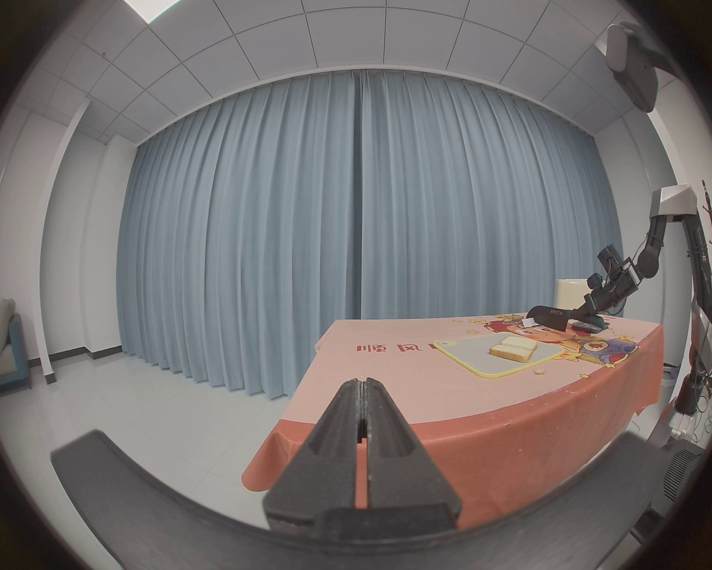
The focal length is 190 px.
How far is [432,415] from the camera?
7.32 inches

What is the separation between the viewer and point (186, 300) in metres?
1.306

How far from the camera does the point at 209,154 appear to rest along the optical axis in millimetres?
1289

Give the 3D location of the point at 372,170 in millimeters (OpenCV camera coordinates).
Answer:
(126, -763, 1189)

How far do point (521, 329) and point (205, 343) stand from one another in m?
1.938

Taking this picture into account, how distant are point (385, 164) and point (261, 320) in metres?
1.390

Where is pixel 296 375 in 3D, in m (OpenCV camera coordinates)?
(-0.412, 0.657, 1.272)

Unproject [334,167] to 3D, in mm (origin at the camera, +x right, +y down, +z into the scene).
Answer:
(-139, -815, 1226)

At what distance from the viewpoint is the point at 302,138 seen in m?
1.221

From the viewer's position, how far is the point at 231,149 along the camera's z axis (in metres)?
1.283

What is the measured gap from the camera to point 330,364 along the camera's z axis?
338mm

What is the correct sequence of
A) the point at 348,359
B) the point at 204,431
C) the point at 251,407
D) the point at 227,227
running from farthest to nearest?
1. the point at 227,227
2. the point at 251,407
3. the point at 204,431
4. the point at 348,359

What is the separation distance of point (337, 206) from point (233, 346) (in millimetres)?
1289

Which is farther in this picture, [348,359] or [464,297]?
[464,297]

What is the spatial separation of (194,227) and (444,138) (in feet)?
6.967

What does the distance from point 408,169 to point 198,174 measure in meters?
1.785

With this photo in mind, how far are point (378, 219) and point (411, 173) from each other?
0.434 meters

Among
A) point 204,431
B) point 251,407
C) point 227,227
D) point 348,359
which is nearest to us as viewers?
point 348,359

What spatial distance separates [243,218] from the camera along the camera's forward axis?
1.258m

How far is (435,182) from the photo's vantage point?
3.926 feet

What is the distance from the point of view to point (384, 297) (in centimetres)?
122.3

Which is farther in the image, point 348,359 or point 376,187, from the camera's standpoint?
point 376,187

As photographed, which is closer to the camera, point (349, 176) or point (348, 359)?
point (348, 359)
